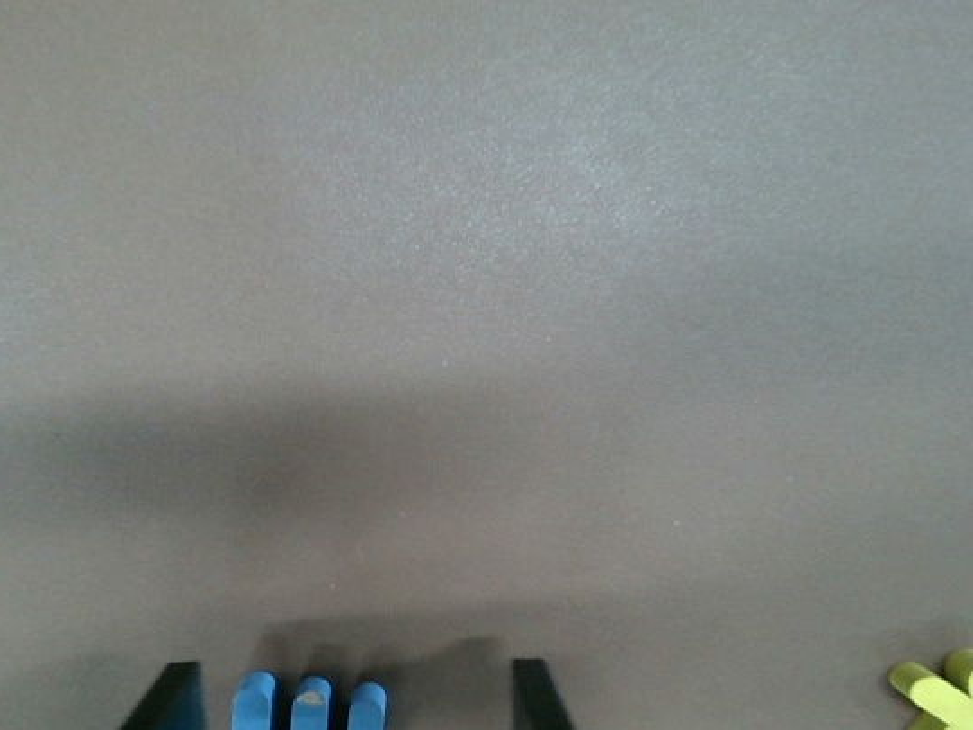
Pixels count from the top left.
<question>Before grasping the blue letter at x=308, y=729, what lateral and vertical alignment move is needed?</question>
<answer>Left: 1.1 cm, down: 0.9 cm.</answer>
